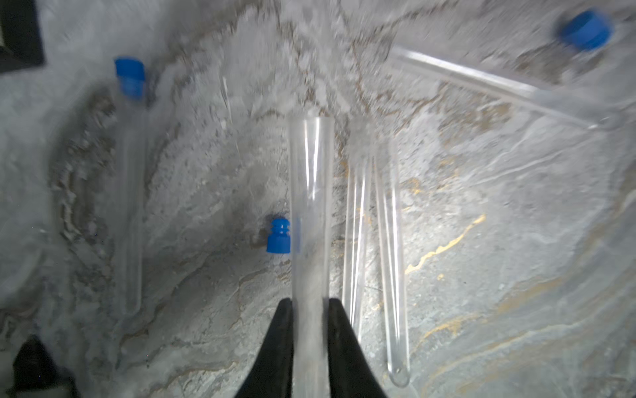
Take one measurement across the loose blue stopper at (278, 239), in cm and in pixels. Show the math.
True size ≈ 2.3 cm
Opposite edges: (278, 216), (278, 253)
Apparent size = 253 − 216 = 37 px
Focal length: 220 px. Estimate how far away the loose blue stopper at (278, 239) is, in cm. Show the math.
Distance = focal length × true size / apparent size = 220 × 2.3 / 37 = 13.7 cm
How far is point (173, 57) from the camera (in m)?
0.155
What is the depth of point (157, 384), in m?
0.160
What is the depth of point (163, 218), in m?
0.157
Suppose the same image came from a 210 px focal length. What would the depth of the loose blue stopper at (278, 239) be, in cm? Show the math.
Distance = focal length × true size / apparent size = 210 × 2.3 / 37 = 13.1 cm
